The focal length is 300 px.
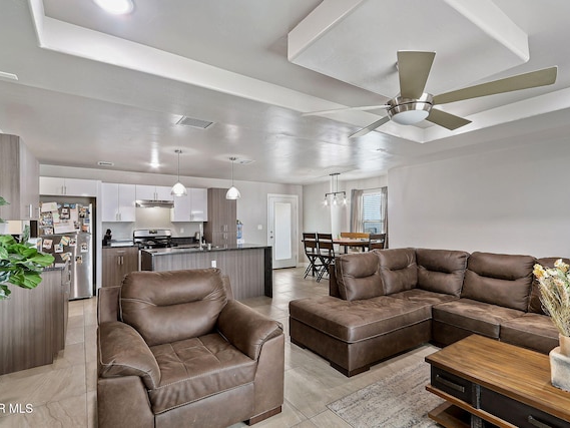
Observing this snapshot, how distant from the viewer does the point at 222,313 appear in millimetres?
2462

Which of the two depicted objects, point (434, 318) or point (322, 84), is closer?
point (322, 84)

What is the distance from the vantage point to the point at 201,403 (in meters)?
1.80

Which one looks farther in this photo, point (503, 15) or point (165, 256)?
point (165, 256)

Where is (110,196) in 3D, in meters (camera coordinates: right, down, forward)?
(-3.44, -0.34, 5.92)

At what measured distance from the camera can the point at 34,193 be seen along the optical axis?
3.48 metres

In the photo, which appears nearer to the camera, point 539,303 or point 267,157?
point 539,303

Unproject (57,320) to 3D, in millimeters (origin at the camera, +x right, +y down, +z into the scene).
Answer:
(-2252, 1051, 2969)

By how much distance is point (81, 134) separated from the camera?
377 cm

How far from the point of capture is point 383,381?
101 inches

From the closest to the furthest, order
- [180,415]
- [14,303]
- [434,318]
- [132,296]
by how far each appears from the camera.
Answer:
1. [180,415]
2. [132,296]
3. [14,303]
4. [434,318]

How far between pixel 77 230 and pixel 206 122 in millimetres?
3538

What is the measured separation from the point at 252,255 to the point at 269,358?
3409 millimetres

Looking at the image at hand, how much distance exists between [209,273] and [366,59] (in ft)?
6.72

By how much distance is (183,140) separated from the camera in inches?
163

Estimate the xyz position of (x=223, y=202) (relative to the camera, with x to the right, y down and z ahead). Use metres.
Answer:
(-1.44, -0.26, 7.09)

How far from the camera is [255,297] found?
17.7 feet

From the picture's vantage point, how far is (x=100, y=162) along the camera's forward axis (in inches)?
216

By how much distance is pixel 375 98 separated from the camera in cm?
297

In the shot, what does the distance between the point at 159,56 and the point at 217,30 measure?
1.65ft

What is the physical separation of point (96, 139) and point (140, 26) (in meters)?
2.69

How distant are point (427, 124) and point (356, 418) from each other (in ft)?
11.3

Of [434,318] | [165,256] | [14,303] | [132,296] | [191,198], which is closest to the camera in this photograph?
[132,296]
